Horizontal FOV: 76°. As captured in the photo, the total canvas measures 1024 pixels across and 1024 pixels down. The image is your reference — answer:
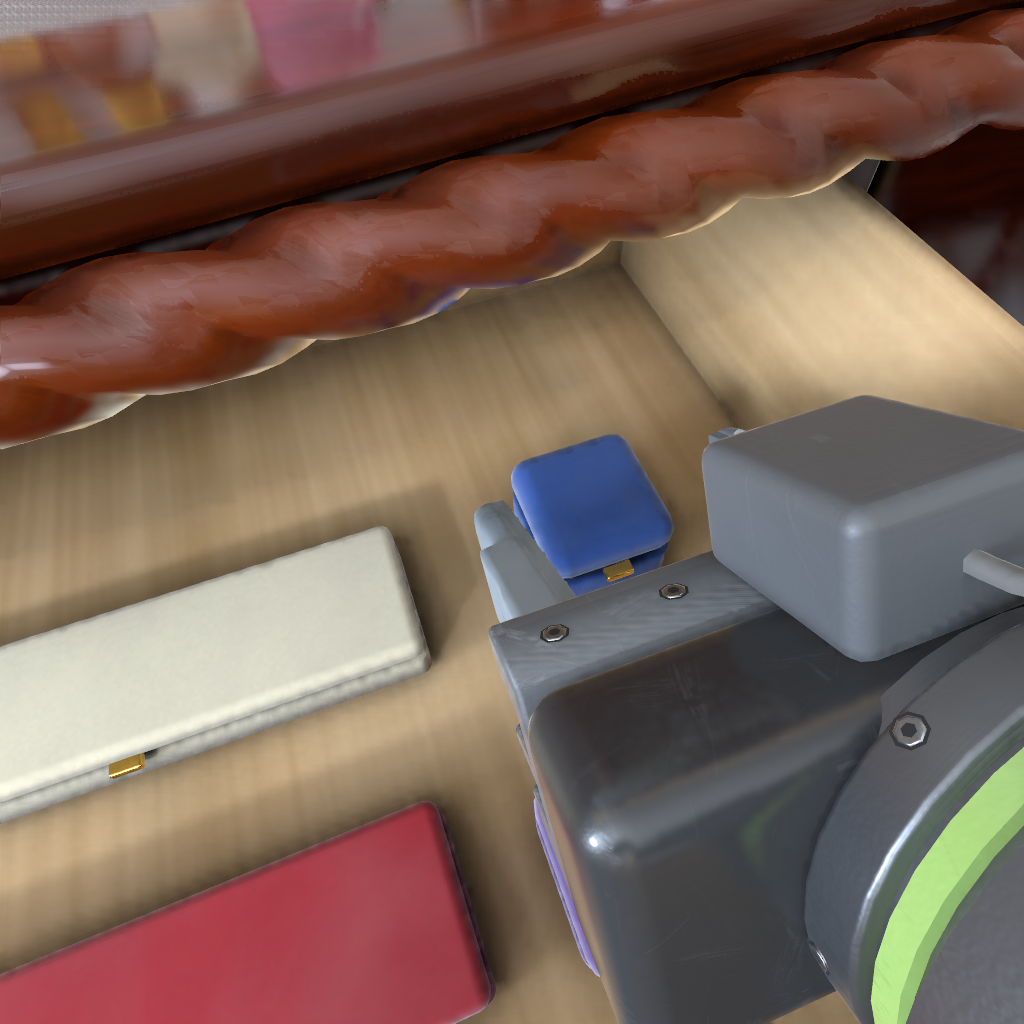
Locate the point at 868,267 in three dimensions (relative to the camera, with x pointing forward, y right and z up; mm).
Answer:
(190, 103, 70)

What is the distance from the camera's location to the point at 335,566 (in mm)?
230

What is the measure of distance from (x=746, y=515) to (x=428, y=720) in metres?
0.159

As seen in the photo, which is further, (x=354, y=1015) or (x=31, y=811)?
(x=31, y=811)

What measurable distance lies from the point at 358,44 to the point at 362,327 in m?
0.053

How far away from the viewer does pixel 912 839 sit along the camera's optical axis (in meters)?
0.065

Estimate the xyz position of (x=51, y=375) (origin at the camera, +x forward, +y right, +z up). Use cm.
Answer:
(11.3, -7.9, 2.3)

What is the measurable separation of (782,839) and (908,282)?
162 mm

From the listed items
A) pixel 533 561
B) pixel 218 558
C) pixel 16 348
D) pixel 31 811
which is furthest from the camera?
pixel 218 558

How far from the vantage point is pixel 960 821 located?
62 millimetres

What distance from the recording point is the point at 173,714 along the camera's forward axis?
204 millimetres

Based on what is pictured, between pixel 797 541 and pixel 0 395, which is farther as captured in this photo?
pixel 0 395

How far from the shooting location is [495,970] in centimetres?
18.4

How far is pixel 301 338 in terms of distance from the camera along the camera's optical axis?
129 millimetres

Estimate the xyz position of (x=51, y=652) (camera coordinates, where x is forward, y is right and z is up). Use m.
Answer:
(0.217, -0.152, -0.046)

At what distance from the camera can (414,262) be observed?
12.4 centimetres

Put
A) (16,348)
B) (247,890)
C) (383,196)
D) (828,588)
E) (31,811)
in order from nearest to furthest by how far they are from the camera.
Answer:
(828,588)
(16,348)
(383,196)
(247,890)
(31,811)

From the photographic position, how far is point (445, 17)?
0.130 meters

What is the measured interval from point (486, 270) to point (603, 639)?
7.6 cm

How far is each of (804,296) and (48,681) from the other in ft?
0.908

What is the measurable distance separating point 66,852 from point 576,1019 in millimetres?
162

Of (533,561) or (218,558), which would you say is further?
(218,558)

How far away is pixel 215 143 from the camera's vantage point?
113 mm
